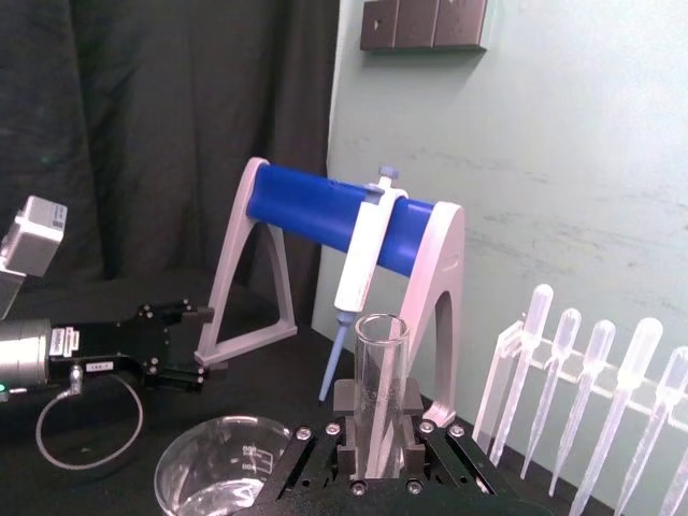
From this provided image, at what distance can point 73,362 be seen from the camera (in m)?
0.369

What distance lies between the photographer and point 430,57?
0.794 metres

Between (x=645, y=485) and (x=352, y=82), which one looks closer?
(x=645, y=485)

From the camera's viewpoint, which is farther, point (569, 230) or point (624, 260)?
point (569, 230)

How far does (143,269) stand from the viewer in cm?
86.7

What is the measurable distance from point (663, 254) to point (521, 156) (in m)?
0.254

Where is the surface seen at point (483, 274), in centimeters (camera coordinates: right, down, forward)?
(26.6, 3.0, 80.2)

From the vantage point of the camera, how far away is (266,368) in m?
0.597

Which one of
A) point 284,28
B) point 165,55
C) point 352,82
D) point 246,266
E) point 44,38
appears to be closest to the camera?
point 44,38

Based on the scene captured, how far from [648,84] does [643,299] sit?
305mm

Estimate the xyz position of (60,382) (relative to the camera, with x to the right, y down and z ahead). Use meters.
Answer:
(-0.254, 0.111, 0.378)

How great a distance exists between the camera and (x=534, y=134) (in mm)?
690

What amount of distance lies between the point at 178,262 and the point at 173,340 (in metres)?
0.310

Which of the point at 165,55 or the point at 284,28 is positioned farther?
the point at 284,28

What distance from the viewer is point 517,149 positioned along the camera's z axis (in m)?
0.713

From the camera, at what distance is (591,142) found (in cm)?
63.4

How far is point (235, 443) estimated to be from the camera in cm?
31.7

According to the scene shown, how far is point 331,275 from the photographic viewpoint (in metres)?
1.119

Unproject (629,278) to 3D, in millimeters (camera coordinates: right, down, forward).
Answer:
(432, 30, 633)

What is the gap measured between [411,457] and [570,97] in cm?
68.3

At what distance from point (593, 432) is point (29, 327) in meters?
0.815

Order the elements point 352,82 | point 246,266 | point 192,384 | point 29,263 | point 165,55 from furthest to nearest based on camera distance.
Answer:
point 246,266
point 352,82
point 165,55
point 192,384
point 29,263

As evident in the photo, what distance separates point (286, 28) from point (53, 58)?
42.6 centimetres
